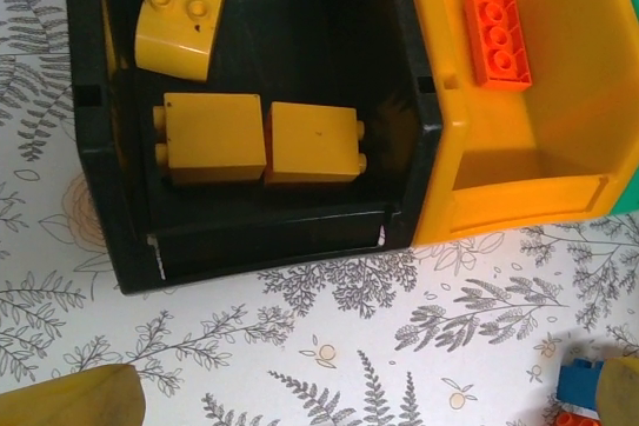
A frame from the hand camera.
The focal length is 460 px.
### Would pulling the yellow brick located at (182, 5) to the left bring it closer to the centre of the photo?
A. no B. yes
A

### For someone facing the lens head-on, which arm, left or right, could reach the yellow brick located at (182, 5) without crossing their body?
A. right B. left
A

